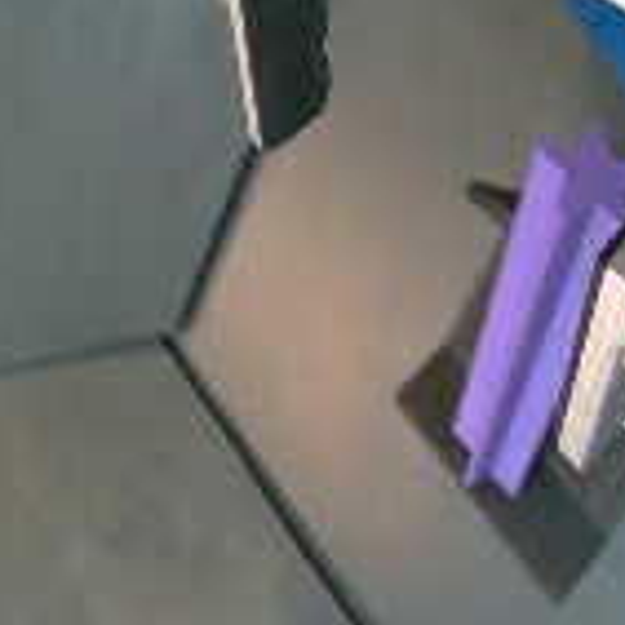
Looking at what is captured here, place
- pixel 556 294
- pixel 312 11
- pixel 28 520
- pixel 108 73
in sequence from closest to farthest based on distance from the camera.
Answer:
pixel 312 11
pixel 556 294
pixel 108 73
pixel 28 520

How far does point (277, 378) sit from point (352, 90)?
15.0 cm

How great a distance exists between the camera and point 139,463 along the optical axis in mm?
493

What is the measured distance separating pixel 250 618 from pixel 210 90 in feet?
0.83

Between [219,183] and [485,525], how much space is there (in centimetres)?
24.1

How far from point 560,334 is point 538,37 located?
145 mm

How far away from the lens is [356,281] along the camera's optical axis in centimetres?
43.2

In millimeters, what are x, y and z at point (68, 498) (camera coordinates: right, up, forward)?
(-165, -96, 487)

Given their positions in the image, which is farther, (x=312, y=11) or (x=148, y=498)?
(x=148, y=498)

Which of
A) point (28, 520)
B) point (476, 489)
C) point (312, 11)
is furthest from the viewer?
point (28, 520)

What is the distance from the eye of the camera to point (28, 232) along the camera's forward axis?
1.619 ft

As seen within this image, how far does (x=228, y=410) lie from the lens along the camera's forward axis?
19.69 inches

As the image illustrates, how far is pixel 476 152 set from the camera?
38.2 centimetres

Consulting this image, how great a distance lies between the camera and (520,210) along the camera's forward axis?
10.44 inches

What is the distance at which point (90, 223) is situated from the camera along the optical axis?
1.608ft

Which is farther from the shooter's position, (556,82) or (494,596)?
(494,596)

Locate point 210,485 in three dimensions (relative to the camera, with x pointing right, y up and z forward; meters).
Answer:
(-0.069, -0.090, 0.481)

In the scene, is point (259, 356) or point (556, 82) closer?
point (556, 82)

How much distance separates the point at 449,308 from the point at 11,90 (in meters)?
0.29

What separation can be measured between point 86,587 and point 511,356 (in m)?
0.32

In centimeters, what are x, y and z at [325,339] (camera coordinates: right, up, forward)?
(0.9, -1.3, 44.8)

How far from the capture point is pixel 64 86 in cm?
45.7

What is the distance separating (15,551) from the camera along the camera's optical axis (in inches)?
18.70
